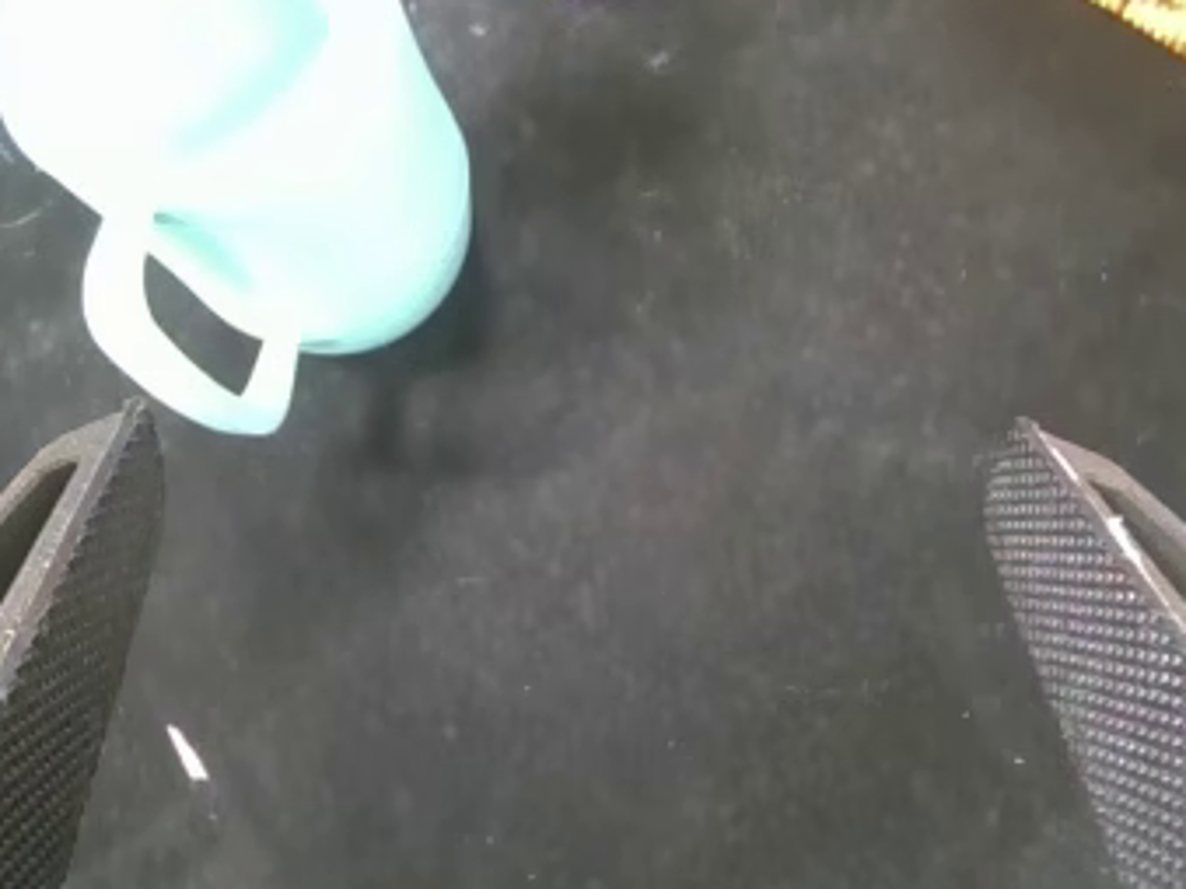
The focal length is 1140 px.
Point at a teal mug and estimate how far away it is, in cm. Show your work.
Position in the image: (253, 127)
Endpoints: (75, 194), (418, 52)
Apparent span = √((418 − 75)² + (194 − 52)²) = 371 px
Actual span ≈ 7.4 cm
Depth = focal length × actual span / apparent span = 1140 × 7.4 / 371 = 22.7 cm
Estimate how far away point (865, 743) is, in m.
0.228
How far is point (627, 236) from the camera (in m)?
0.274
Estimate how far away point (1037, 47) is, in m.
0.257
